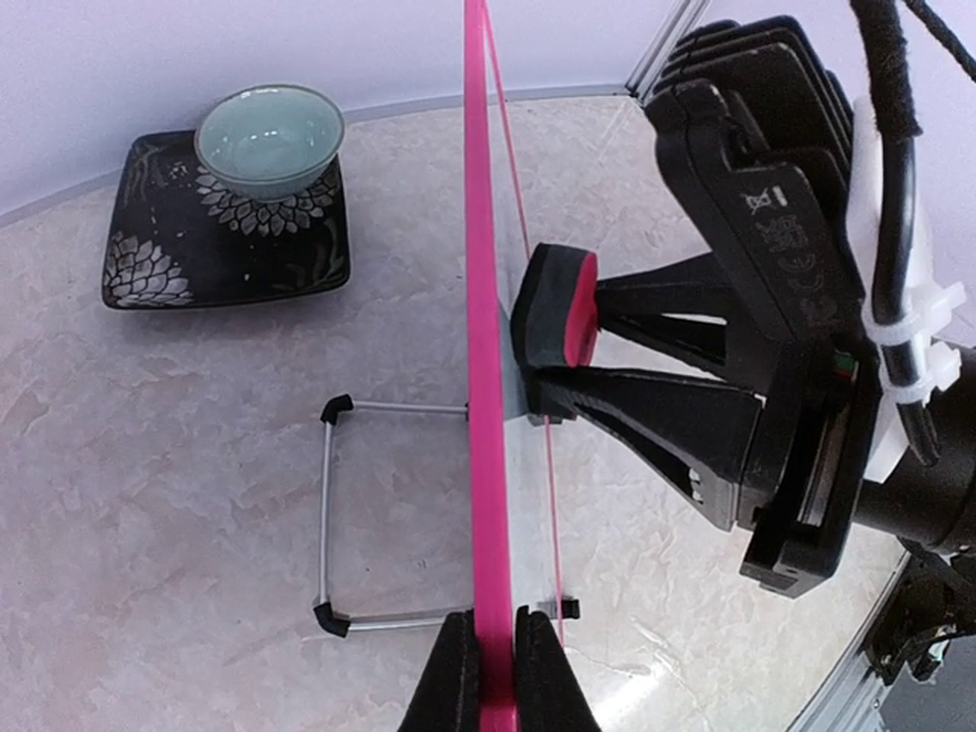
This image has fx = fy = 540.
If the photo were mistakenly rotated 180 degrees and then flipped left-to-right, which side of centre would the light blue cup be on, left or right? left
From the camera's point of view, which way should the gripper move to get away from the light blue cup, right or left? right
